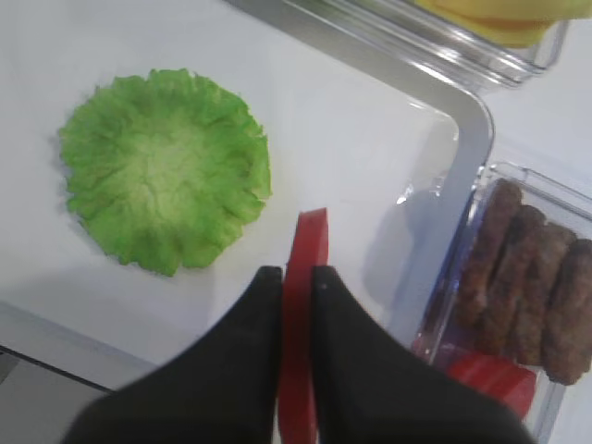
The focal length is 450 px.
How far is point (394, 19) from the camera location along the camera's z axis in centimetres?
26.1

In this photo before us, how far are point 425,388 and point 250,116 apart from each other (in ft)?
0.732

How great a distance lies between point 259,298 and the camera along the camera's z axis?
97mm

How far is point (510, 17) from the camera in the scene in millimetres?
254

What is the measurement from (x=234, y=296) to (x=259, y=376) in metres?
0.220

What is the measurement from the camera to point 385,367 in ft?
0.229

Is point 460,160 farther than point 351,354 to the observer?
Yes

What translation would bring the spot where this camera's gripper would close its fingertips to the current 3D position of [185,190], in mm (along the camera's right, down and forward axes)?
(-64, -35, 136)

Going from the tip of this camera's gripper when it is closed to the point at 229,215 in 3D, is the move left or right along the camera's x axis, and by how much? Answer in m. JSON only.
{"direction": "left", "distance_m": 0.040}

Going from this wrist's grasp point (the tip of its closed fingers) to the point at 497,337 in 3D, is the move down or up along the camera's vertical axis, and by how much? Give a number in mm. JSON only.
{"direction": "down", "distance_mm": 45}

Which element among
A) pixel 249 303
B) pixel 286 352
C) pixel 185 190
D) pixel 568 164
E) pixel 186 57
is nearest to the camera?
pixel 249 303

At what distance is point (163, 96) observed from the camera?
0.262 meters

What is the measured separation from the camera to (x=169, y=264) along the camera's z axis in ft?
0.845

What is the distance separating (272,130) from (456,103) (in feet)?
0.402

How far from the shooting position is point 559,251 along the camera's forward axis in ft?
0.843

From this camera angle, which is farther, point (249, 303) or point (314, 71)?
point (314, 71)

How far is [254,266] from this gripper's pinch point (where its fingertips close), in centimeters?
16.5

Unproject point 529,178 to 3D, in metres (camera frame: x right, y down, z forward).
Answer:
(0.144, -0.019, 0.284)

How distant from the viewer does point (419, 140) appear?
0.304 m

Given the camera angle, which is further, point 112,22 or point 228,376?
point 112,22

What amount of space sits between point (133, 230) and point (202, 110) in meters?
0.079

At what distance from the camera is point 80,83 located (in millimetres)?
275

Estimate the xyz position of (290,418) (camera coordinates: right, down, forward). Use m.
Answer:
(-0.002, 0.056, 0.121)

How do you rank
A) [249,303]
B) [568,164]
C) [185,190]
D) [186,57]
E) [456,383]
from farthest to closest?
[568,164], [186,57], [185,190], [249,303], [456,383]

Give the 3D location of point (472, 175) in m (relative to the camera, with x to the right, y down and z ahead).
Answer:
(0.110, -0.021, 0.288)

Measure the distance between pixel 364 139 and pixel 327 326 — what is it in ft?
0.745
